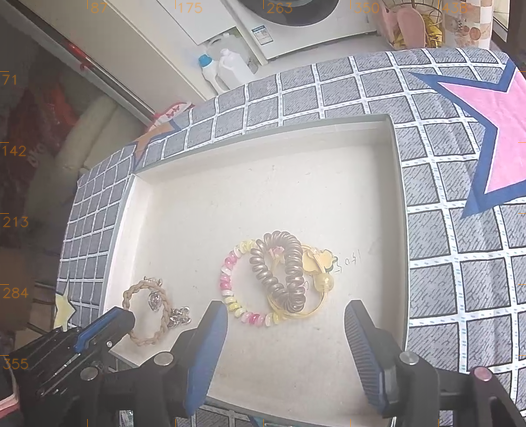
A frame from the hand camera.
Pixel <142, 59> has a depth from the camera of 0.869 m.
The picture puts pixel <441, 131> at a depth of 0.176 m.
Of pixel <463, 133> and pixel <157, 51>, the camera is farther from pixel <157, 51>.
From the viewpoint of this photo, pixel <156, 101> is 1.067 m away.
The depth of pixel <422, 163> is 0.175 m.
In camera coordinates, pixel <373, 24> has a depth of 0.945 m.
